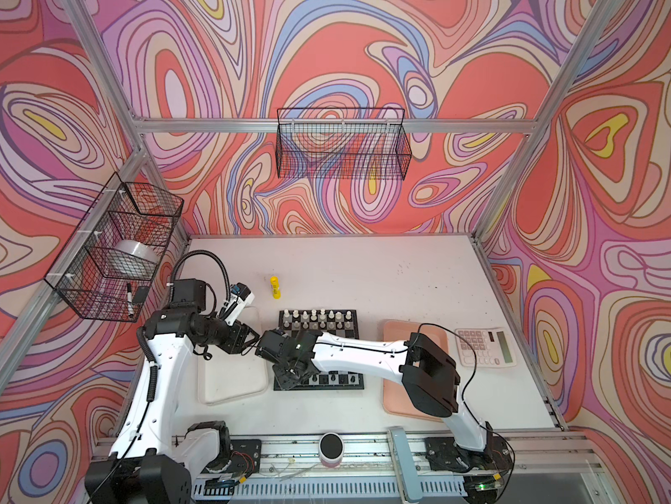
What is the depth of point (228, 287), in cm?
67.8
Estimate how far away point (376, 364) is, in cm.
52.3
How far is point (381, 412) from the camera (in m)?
0.823
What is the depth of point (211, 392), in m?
0.850
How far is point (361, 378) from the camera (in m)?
0.856
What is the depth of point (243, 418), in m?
0.830
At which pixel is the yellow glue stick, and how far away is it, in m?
(274, 280), 0.985 m
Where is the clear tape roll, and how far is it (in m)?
(144, 250), 0.746 m
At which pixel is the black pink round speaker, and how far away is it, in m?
(331, 446), 0.718 m
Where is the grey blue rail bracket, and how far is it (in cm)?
(403, 465), 69.0 cm
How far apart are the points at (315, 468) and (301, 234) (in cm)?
81.6
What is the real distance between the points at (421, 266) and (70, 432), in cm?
110.4
